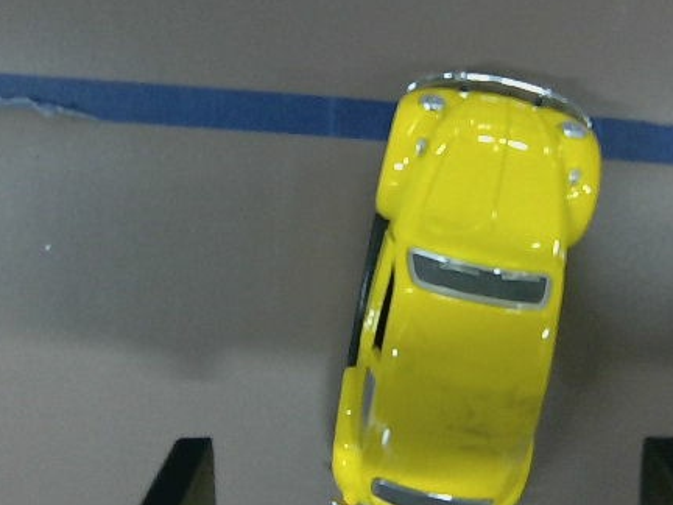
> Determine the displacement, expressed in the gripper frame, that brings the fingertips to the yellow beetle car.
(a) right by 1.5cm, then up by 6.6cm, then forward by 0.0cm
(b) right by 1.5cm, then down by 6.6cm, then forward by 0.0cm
a
